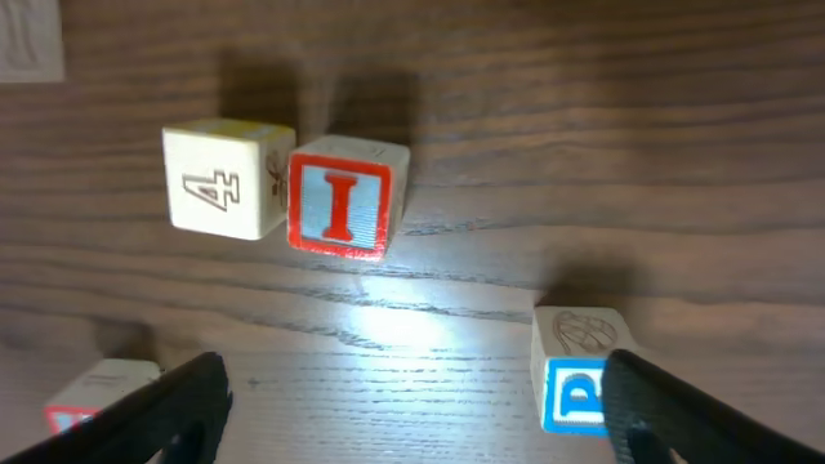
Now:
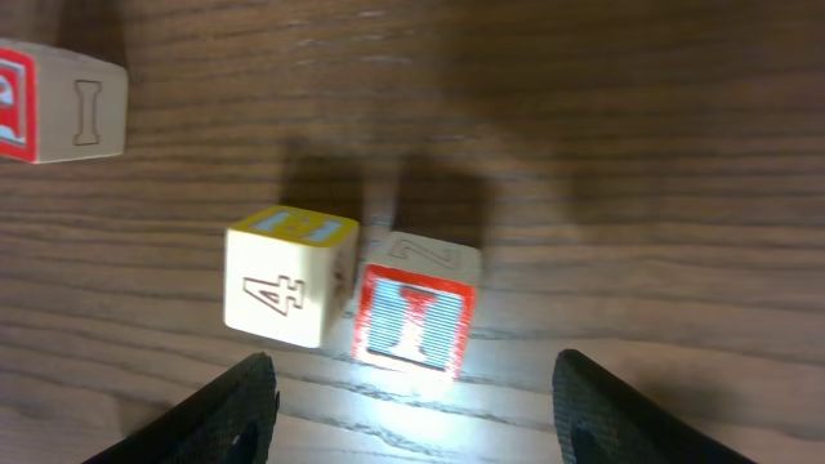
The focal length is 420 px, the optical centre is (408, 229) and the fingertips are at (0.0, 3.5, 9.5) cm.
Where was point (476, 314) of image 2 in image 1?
[411, 210]
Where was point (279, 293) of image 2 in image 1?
[216, 189]
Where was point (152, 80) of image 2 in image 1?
out of view
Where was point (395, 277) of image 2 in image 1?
[318, 164]
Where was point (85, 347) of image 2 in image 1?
[58, 275]
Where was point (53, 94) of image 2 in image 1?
out of view
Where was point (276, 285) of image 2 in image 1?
[213, 182]
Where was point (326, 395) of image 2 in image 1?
[284, 301]
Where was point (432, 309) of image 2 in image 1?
[355, 192]
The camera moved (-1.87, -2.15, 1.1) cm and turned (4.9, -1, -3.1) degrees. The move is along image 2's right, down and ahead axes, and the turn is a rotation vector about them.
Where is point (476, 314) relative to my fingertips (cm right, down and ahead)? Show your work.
Match in image 1: (411, 210)
Lens distortion: small
With the camera's turn undone = (411, 210) rotated by (-4.9, 1, 3.1) degrees = (418, 246)
Shift in y = 246 − 314 = -68 px
Pixels from centre = 246 − 229 = 17 px
Depth = (focal length × move down − pixels from centre × move ahead) ÷ shift = (420 × (-2.15) − 17 × 1.1) ÷ (-68) = (-903 − 18.7) ÷ (-68) = -921.7 ÷ (-68) = 13.6 cm
Right of the camera = (x − centre x) × depth ÷ focal length = (476 − 408) × 13.6 ÷ 420 = 2.2 cm
Down from the camera = (y − centre y) × depth ÷ focal length = (314 − 229) × 13.6 ÷ 420 = 2.8 cm
From the fingertips = (right, down, depth) − fingertips = (2.2, 2.8, 13.6) − (0.0, 3.5, 9.5) = (2.2, -0.7, 4.1) cm
Between the fingers? no
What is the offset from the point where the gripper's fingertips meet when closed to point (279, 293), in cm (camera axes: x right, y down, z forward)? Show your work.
Match in image 1: (216, 189)
Lens distortion: small
With the camera's turn undone = (216, 189) rotated by (-4.9, 1, 3.1) degrees = (227, 215)
Shift in y = 215 − 293 = -78 px
Pixels from centre = 215 − 229 = -14 px
Depth = (focal length × move down − pixels from centre × move ahead) ÷ shift = (420 × (-2.15) − (-14) × 1.1) ÷ (-78) = (-903 − (-15.4)) ÷ (-78) = -887.6 ÷ (-78) = 11.4 cm
Right of the camera = (x − centre x) × depth ÷ focal length = (279 − 408) × 11.4 ÷ 420 = -3.5 cm
Down from the camera = (y − centre y) × depth ÷ focal length = (293 − 229) × 11.4 ÷ 420 = 1.7 cm
From the fingertips = (right, down, depth) − fingertips = (-3.5, 1.7, 11.4) − (0.0, 3.5, 9.5) = (-3.5, -1.8, 1.9) cm
Between the fingers? no
